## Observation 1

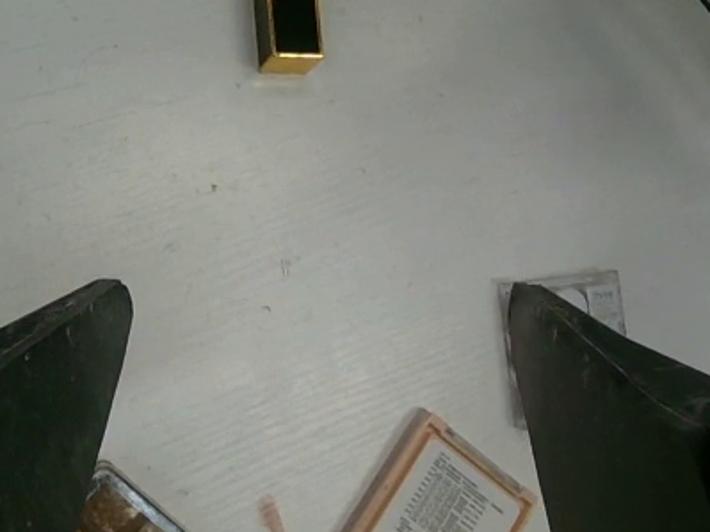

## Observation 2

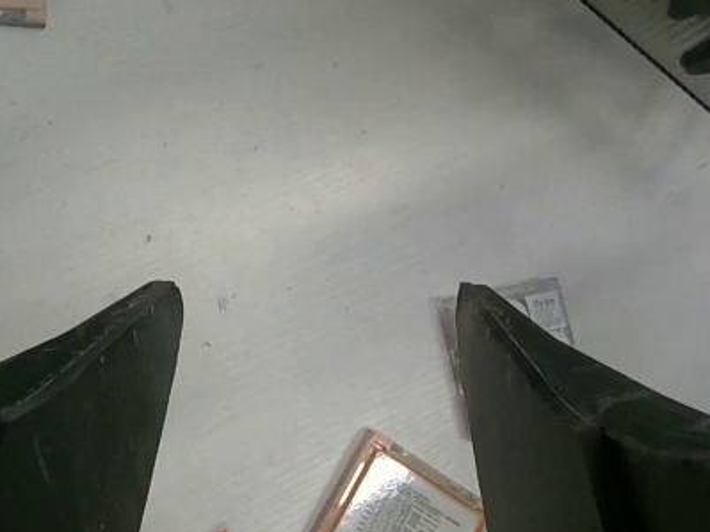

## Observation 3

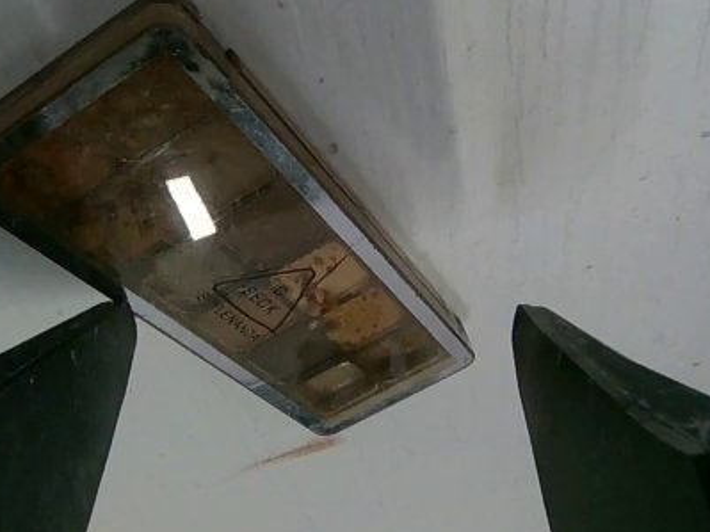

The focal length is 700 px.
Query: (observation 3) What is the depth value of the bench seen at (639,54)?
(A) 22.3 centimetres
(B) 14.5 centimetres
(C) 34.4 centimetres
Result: B
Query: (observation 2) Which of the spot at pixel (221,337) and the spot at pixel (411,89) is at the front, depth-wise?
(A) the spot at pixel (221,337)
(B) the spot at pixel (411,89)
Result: A
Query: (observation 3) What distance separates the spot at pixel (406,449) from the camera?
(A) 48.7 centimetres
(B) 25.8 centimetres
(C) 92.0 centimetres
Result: B
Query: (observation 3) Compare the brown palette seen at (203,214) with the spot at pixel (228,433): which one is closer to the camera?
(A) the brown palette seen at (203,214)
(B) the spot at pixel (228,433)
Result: A
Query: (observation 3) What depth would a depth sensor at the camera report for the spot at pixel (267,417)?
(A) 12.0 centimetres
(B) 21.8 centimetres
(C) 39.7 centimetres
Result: B
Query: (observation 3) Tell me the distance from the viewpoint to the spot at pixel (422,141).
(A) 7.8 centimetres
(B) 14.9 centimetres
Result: B
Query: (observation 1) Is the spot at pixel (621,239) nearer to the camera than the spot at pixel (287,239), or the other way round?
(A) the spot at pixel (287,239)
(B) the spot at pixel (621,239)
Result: A
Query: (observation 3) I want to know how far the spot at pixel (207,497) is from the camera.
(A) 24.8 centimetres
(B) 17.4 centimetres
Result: A
